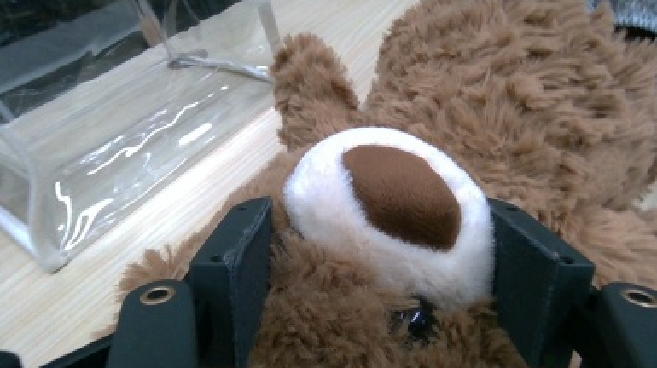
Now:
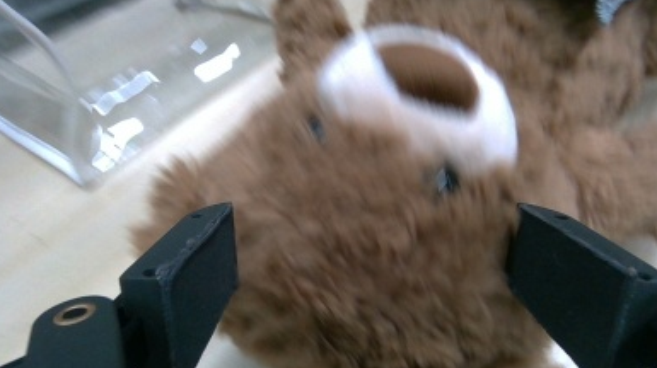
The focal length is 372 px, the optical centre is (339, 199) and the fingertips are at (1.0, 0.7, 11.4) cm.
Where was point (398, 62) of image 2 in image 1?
[368, 178]
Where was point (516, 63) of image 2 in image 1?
[518, 144]
